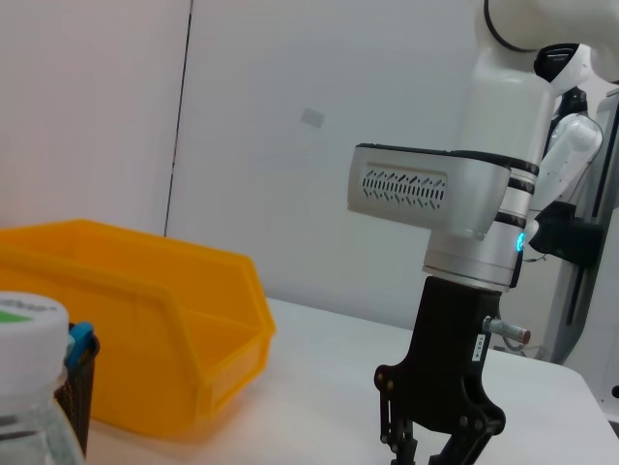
What's the depth of the surface at x=361, y=430 in this frame, in cm? No need to be exact. Digits only.
=> 50
How much is the distance from the surface at x=438, y=403 to the surface at x=361, y=430, in cm? No need to be exact. Digits only.
=> 14
How far does the surface at x=162, y=303 lie from the point of view of this shot, in cm? No need to be exact. Digits only.
=> 40
What's the distance between the surface at x=41, y=159 and the surface at x=598, y=445, in cm? No need to be exact. Digits only.
=> 60
What's the as-the-crow-flies distance from the surface at x=472, y=66 to the surface at x=162, y=303, in cm? No need to be exact. Digits only.
=> 55
Work out how far the surface at x=438, y=403 is from the camera's viewpoint. In cm, please. No need to be exact. Digits only.
=> 37
